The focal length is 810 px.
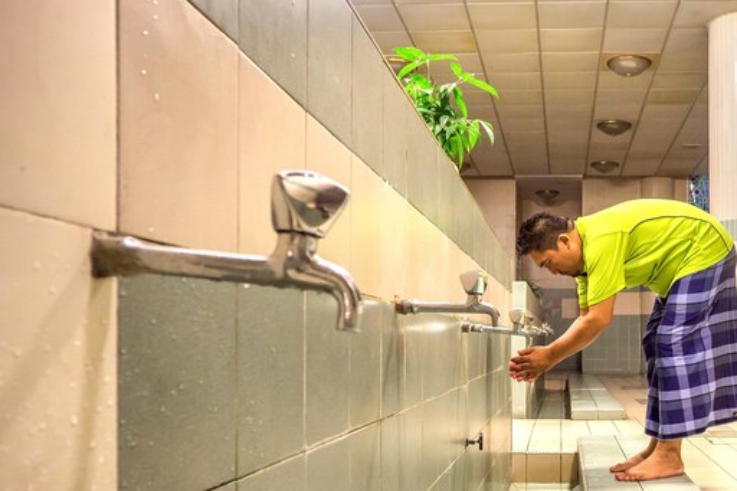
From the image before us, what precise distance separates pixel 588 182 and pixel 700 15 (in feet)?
27.5

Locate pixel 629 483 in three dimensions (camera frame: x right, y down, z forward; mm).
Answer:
(1145, 1041, 3524)

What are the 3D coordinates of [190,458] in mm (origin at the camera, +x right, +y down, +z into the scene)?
(-191, 229, 877)

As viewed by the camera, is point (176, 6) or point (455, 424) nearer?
point (176, 6)

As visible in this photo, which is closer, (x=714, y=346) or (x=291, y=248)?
(x=291, y=248)

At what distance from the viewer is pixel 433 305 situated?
1954mm

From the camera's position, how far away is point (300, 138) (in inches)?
48.9

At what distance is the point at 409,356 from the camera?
2.10 meters

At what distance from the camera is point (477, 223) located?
415 cm

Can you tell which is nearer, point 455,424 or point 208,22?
point 208,22

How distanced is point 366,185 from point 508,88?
7.95 metres

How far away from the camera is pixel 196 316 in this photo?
0.90 meters

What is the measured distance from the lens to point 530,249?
3.27 metres

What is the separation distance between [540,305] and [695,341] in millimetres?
9223

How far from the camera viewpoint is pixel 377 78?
1842 millimetres

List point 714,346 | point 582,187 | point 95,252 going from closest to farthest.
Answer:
point 95,252
point 714,346
point 582,187

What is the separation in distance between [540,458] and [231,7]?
5367 mm

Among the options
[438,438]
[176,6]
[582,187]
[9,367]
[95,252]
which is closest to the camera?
[9,367]

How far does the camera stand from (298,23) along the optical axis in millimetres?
1255

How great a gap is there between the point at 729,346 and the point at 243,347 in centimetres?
286

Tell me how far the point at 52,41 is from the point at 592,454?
177 inches

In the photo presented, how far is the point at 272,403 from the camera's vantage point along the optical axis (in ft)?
3.67

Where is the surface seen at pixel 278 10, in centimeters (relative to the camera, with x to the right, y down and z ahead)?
(-13, -34, 117)
